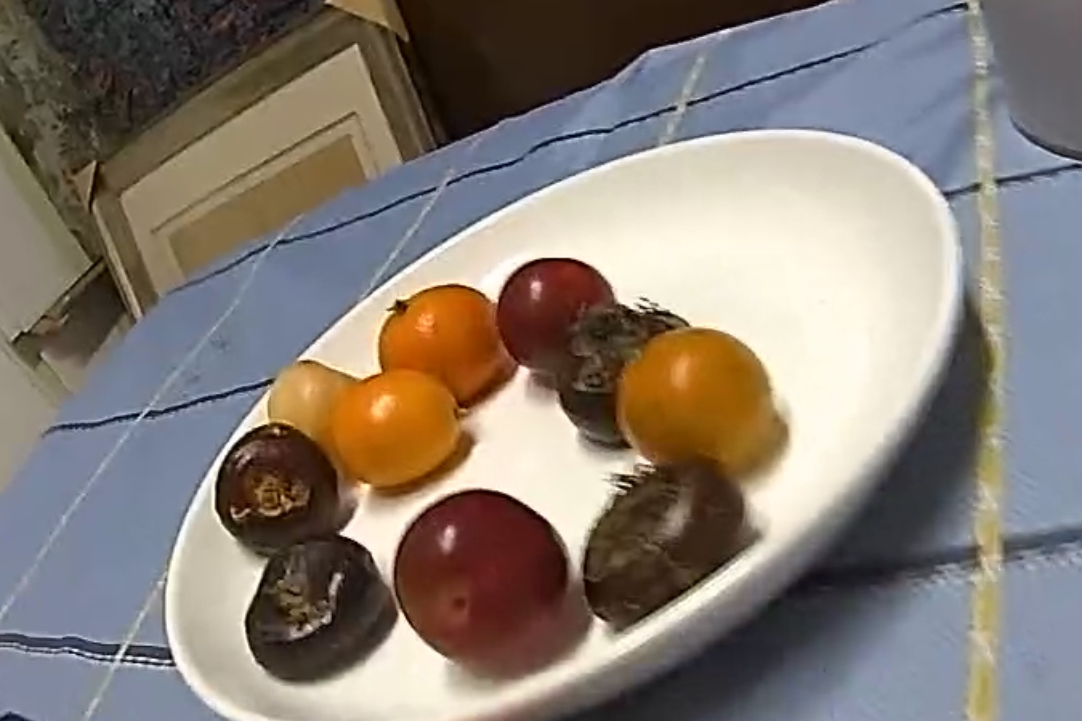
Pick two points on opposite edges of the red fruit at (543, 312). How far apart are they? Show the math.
Real size ≈ 3.6 cm
Edge pixels: (513, 354), (581, 261)
Size in the image = √((581 - 513)² + (354 - 261)²) = 115 px
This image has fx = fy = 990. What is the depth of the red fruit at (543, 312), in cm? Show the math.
Depth = focal length · real size / size in the image = 990 · 3.6 / 115 = 31.0 cm
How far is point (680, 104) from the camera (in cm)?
48.0
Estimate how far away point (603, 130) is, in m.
0.498
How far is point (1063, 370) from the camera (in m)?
0.236
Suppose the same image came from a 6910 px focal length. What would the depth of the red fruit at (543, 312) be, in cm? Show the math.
Depth = focal length · real size / size in the image = 6910 · 3.6 / 115 = 216.3 cm
